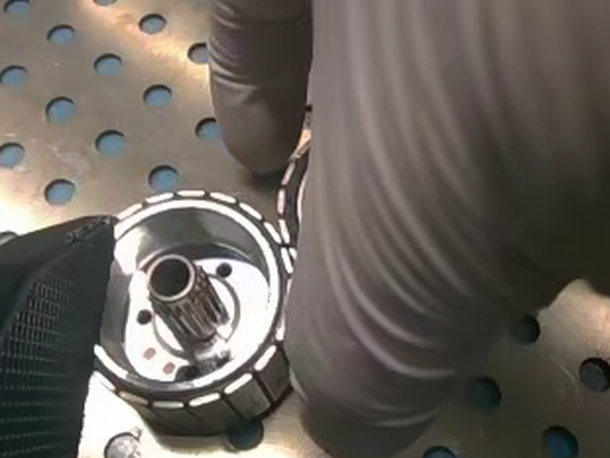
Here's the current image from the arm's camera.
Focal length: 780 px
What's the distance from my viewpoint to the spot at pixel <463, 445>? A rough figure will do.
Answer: 15 centimeters
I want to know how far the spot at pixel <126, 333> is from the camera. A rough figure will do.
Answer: 13 centimeters
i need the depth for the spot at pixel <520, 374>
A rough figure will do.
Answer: 15 centimeters
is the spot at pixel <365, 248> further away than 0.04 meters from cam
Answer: yes
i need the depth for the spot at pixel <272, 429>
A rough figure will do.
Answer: 15 centimeters
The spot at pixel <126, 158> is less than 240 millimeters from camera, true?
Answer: yes
